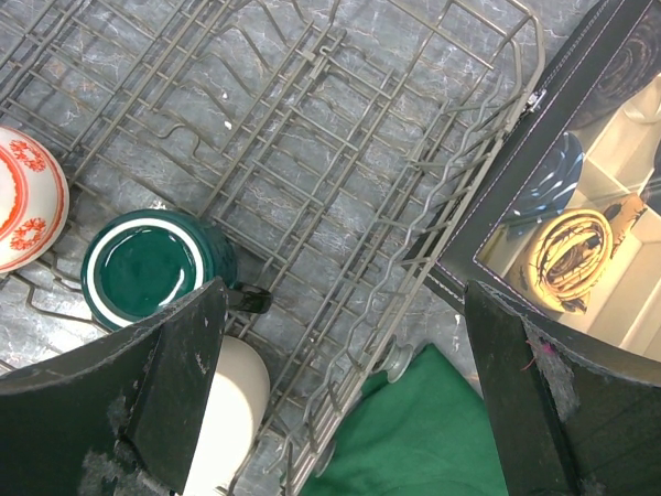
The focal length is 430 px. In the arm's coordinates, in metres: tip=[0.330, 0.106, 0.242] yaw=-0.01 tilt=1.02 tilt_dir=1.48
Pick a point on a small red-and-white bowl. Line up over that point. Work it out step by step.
Small red-and-white bowl: at (33, 181)
Going straight down, the gripper lands at: (311, 296)
Offset right in the picture ≈ -0.200 m
Offset up in the picture ≈ 0.080 m
Picture right, in the arm's axes = (cos(yaw), sin(yaw)) = (cos(-0.01), sin(-0.01)) = (1.000, -0.010)
Picture up, in the arm's axes = (-sin(yaw), cos(yaw)) = (0.010, 1.000)
Move = offset right * picture right + offset up * picture up = -0.200 * (1.000, -0.010) + 0.080 * (0.010, 1.000) = (-0.199, 0.082) m
Goal = tip + move = (0.330, 0.106) + (-0.199, 0.082) = (0.131, 0.188) m
Length of the move = sqrt((-0.199)^2 + 0.082^2) = 0.215 m
Lined up before moving (within 0.02 m)? 0.215 >= 0.02, so no
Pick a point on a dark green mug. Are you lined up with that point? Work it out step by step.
Dark green mug: at (152, 256)
Going straight down, the gripper lands at: (311, 296)
Offset right in the picture ≈ -0.104 m
Offset up in the picture ≈ 0.024 m
Picture right, in the arm's axes = (cos(yaw), sin(yaw)) = (cos(-0.01), sin(-0.01)) = (1.000, -0.010)
Picture up, in the arm's axes = (-sin(yaw), cos(yaw)) = (0.010, 1.000)
Move = offset right * picture right + offset up * picture up = -0.104 * (1.000, -0.010) + 0.024 * (0.010, 1.000) = (-0.104, 0.025) m
Goal = tip + move = (0.330, 0.106) + (-0.104, 0.025) = (0.226, 0.131) m
Length of the move = sqrt((-0.104)^2 + 0.025^2) = 0.107 m
Lined up (within 0.02 m)? 0.107 >= 0.02, so no
